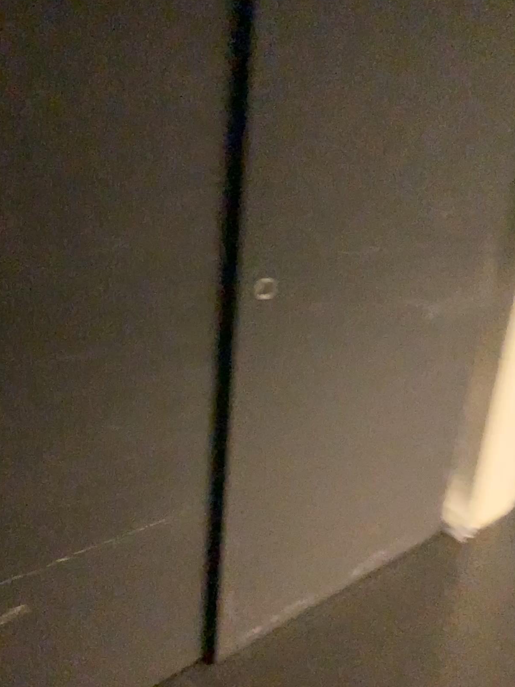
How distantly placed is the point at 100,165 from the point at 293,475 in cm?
102

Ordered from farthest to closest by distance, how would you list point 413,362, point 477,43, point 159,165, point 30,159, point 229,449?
point 413,362
point 477,43
point 229,449
point 159,165
point 30,159

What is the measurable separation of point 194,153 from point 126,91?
0.65 feet

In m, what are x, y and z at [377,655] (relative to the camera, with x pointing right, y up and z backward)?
(0.34, -0.88, -1.92)

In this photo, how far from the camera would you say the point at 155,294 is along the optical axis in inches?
55.9

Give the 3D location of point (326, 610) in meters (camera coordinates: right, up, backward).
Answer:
(0.21, -0.81, -2.08)

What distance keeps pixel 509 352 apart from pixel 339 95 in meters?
1.29

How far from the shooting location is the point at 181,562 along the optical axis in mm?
1737

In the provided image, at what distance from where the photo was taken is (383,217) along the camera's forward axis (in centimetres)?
180

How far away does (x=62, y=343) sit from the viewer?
1299 mm

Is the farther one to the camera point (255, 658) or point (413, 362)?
point (413, 362)

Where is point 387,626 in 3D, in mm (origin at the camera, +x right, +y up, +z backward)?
(386, -841, -2033)

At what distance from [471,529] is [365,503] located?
0.60 metres

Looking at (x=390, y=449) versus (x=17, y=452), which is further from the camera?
(x=390, y=449)

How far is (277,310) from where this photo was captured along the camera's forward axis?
163 cm

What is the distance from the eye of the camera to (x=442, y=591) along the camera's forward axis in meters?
2.20

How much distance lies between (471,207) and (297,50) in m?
0.90

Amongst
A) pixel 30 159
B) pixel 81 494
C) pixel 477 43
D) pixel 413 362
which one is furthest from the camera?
pixel 413 362

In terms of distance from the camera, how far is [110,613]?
5.29ft

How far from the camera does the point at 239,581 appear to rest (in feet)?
6.13

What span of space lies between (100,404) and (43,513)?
0.83 feet

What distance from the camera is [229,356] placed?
157 cm

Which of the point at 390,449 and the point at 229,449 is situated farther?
the point at 390,449
